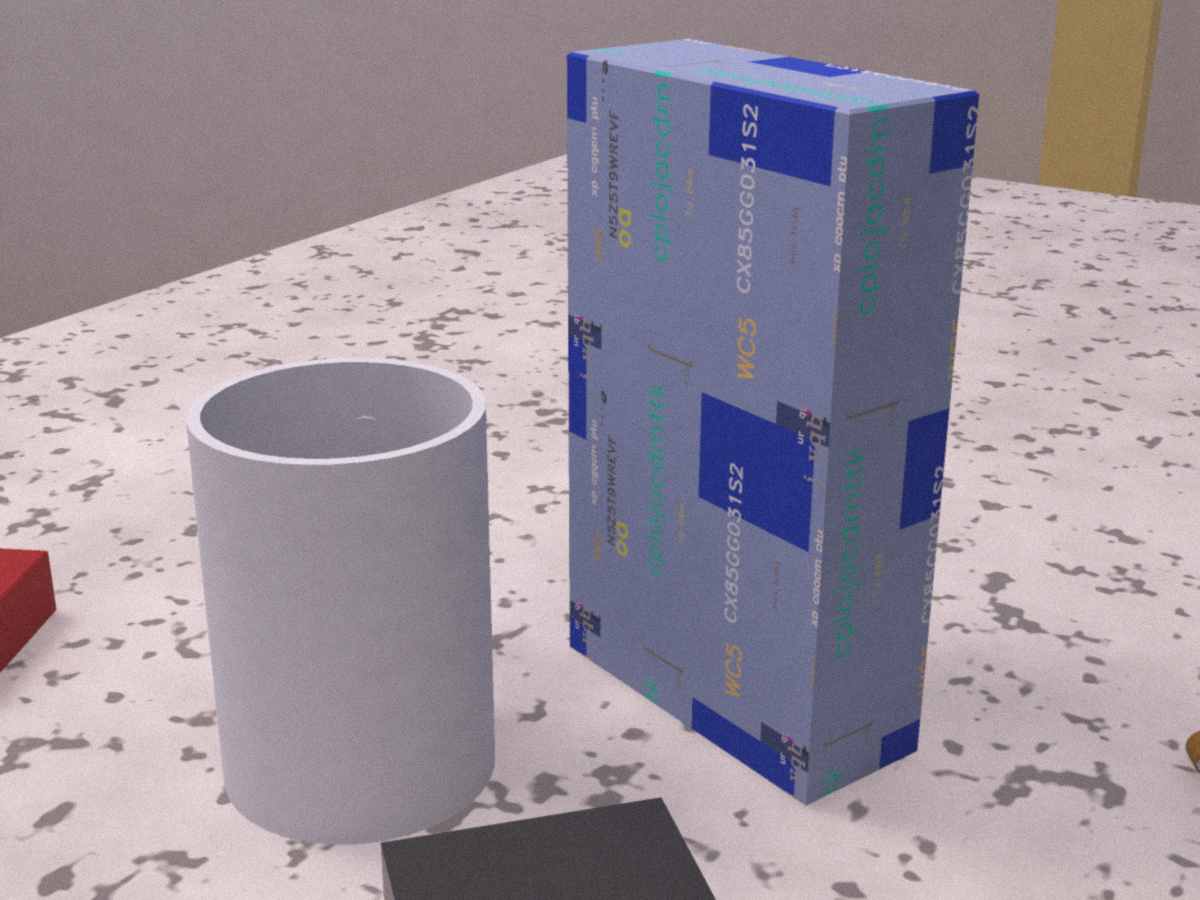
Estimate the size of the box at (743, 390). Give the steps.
Real span ≈ 17.1 cm
Edge pixels: (710, 741), (775, 54)
Apparent span = √((775 − 710)² + (741 − 54)²) = 690 px
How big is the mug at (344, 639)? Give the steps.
Real span ≈ 11.6 cm
Edge pixels: (333, 359), (353, 843)
Apparent span = √((353 − 333)² + (843 − 359)²) = 484 px
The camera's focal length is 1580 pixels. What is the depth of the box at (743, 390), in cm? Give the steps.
Distance from the camera = focal length × real span / apparent span = 1580 × 17.1 / 690 = 39.2 cm
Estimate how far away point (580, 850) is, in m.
0.264
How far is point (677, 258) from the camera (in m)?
0.370
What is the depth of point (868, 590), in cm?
36.8
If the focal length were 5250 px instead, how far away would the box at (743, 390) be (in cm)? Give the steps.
Distance from the camera = focal length × real span / apparent span = 5250 × 17.1 / 690 = 130.1 cm
